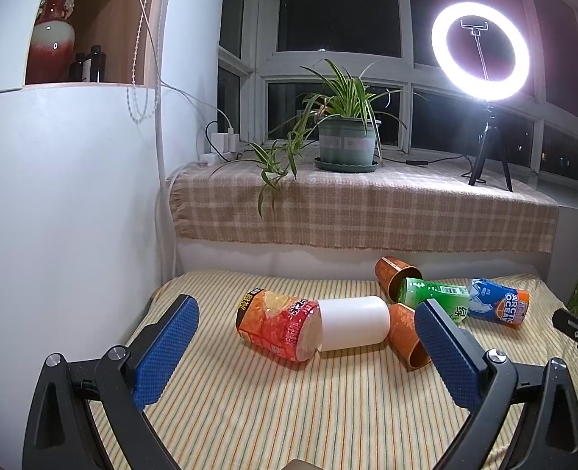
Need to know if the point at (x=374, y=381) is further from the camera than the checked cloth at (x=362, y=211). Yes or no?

No.

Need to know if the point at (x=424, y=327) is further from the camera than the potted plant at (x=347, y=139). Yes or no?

No.

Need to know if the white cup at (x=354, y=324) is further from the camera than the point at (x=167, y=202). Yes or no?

No.

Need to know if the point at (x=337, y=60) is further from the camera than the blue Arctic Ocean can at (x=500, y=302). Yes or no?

Yes.

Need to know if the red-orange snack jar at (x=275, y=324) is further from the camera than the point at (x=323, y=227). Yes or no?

No.

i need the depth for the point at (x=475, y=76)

399mm.

